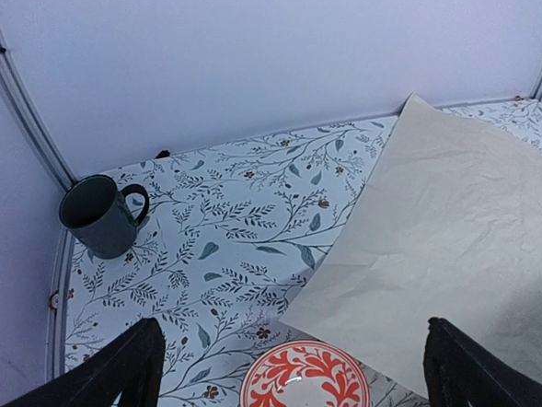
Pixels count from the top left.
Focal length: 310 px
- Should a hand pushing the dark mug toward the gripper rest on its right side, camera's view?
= no
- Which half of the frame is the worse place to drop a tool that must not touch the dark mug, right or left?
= left
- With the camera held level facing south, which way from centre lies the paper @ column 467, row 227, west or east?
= west
